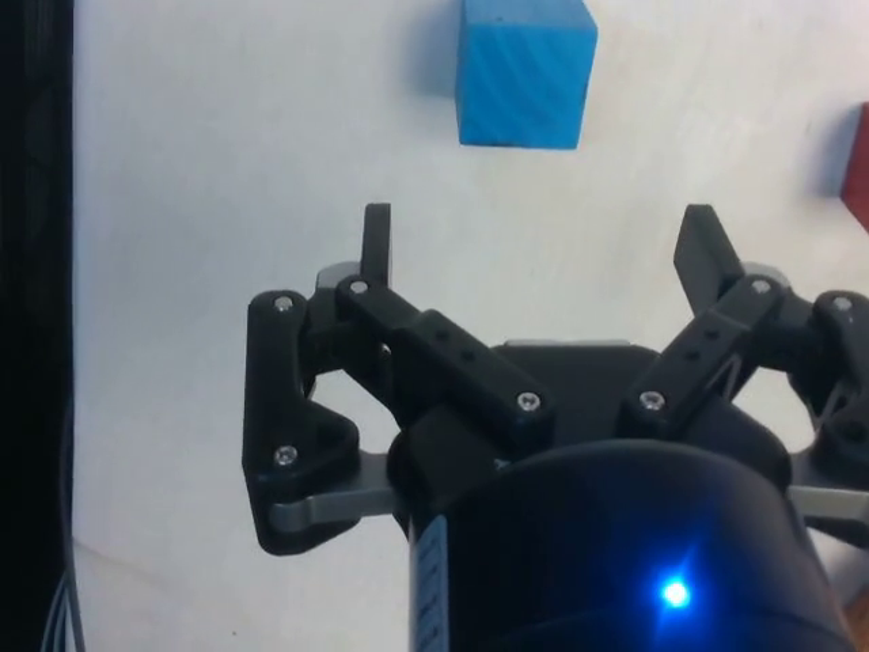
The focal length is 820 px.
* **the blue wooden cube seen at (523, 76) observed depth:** 32 centimeters
